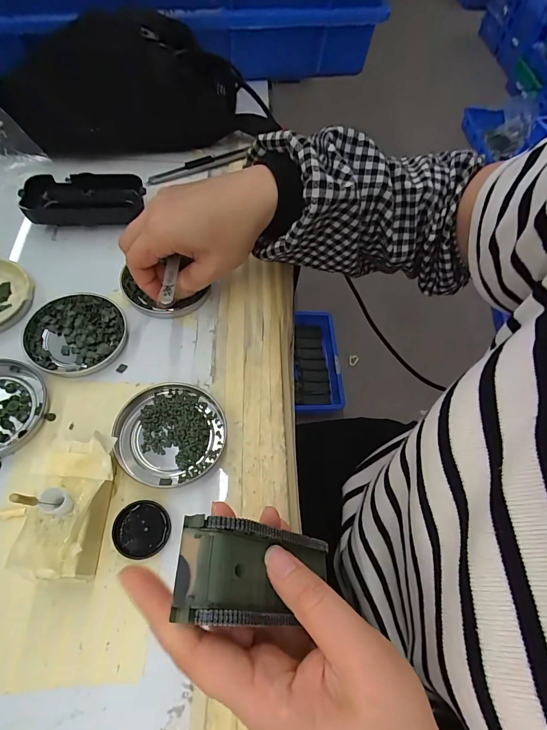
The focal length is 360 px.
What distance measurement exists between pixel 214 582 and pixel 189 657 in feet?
0.095

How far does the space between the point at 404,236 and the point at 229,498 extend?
0.886 ft

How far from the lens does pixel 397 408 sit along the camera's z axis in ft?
4.032

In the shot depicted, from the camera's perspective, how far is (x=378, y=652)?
0.140 meters

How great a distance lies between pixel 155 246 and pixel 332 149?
148 millimetres

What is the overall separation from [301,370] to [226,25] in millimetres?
861

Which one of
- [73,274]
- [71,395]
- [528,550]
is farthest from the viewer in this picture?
[73,274]

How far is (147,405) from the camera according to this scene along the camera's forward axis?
27.1 centimetres

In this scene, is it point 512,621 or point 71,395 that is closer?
point 512,621

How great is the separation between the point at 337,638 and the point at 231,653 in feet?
0.148

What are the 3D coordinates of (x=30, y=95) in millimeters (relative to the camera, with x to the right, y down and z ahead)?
(-259, -281, 409)

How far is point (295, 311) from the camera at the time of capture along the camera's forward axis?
1287 mm

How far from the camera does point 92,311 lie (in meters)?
0.305

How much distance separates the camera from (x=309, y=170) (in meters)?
0.264

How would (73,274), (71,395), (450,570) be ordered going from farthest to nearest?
(73,274) → (71,395) → (450,570)

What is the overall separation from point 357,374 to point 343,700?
3.828 ft

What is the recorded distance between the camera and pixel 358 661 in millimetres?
135

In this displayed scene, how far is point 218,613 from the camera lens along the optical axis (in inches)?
5.37

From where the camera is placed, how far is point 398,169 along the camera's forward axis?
0.322m

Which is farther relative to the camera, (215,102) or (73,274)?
(215,102)

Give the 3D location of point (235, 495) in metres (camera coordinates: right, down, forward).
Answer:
(-0.027, 0.093, 0.244)

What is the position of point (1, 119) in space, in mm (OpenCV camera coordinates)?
(-281, -249, 393)

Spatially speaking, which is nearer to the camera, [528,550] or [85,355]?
[528,550]
